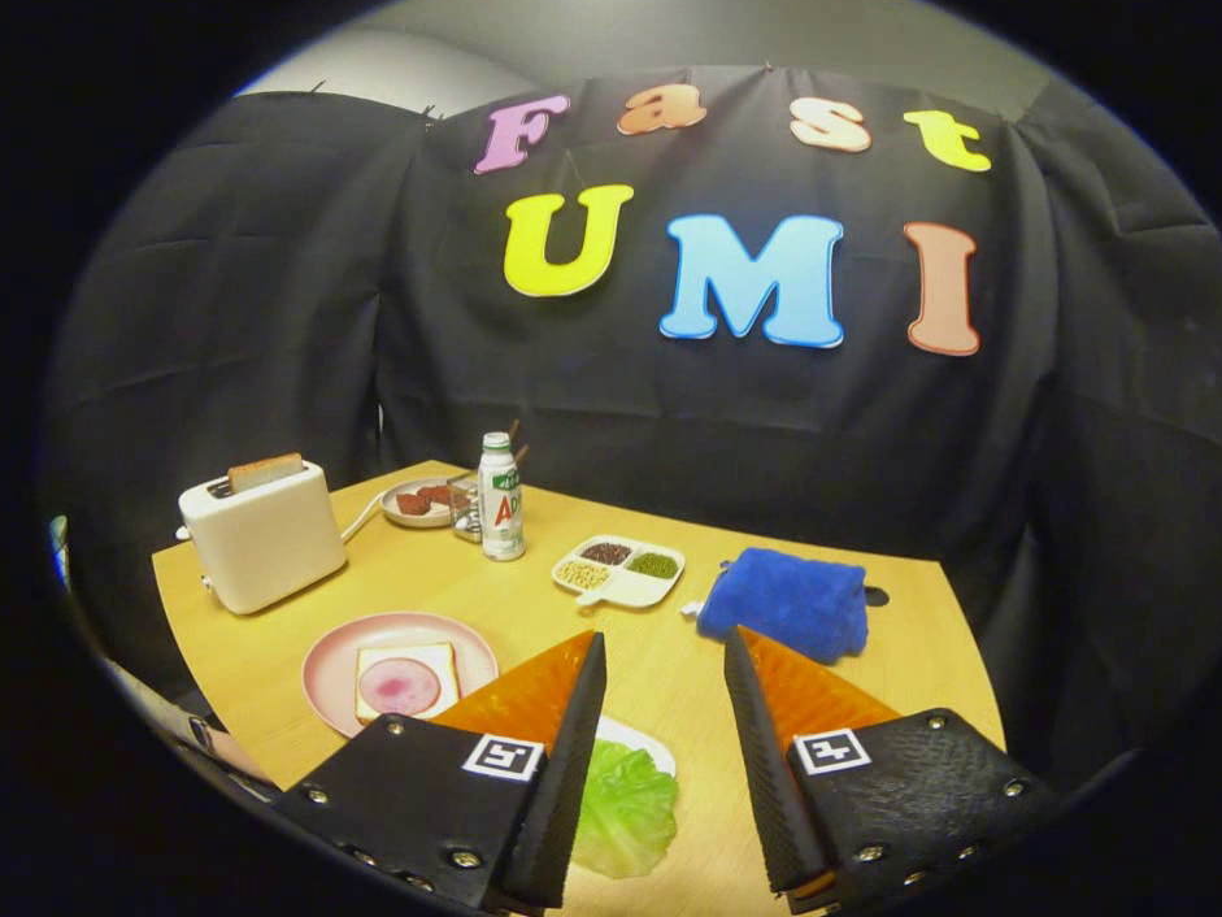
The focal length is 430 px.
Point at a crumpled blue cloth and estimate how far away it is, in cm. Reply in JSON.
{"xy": [787, 603], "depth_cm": 43.5}
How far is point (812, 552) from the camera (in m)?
0.69
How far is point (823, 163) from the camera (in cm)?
60.5
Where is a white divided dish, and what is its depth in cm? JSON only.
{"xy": [618, 570], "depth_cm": 55.6}
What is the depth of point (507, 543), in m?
0.57
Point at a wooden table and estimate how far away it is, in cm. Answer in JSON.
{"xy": [551, 592], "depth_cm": 52.0}
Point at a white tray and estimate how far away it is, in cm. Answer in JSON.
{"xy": [644, 739], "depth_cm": 28.8}
